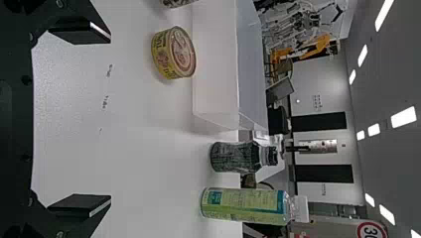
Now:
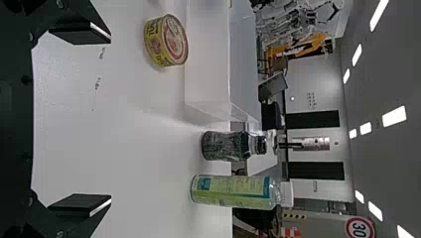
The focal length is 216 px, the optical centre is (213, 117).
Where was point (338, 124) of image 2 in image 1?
[345, 126]
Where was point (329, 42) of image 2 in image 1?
[333, 43]
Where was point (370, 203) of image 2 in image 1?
[382, 207]
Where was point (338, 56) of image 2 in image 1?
[343, 57]
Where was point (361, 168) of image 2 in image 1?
[371, 170]
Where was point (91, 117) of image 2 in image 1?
[99, 137]
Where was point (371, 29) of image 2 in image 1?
[377, 29]
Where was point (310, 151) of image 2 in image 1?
[317, 153]
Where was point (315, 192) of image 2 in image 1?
[323, 196]
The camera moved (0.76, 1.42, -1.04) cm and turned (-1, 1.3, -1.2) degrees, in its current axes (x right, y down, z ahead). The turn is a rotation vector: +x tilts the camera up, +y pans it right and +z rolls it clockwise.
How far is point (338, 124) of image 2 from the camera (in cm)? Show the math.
Match in image 1: (345, 126)
Lens distortion: small
With the camera's turn undone = (345, 126) rotated by (1, -1.3, 1.2) degrees = (338, 125)
Shift in y = 125 - 124 = 1 px, too small to triangulate
Estimated depth: about 790.4 cm
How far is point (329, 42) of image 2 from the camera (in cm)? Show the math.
Match in image 1: (333, 43)
Lens distortion: small
With the camera's turn undone = (333, 43) rotated by (1, -1.3, 1.2) degrees = (329, 42)
Shift in x = 329 - 329 = 0 px, too small to triangulate
Estimated depth: about 607.5 cm
